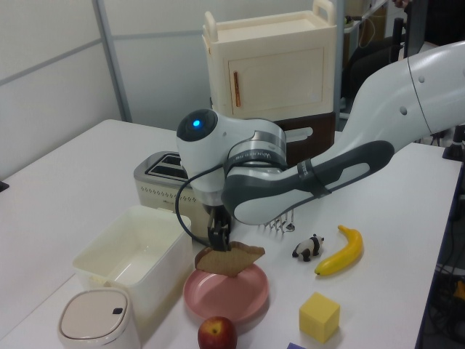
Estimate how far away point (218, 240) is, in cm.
86.5
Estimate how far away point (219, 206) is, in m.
0.817
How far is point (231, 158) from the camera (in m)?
0.694
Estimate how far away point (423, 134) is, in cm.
59.2
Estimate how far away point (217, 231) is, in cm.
85.2
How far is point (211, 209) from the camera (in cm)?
83.4
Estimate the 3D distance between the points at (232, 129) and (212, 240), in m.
0.268
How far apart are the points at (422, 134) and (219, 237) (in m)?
0.416
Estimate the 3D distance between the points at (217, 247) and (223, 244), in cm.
2.4
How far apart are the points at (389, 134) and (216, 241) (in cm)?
41.1
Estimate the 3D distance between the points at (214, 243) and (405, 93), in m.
0.462
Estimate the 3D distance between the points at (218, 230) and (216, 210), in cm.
4.6
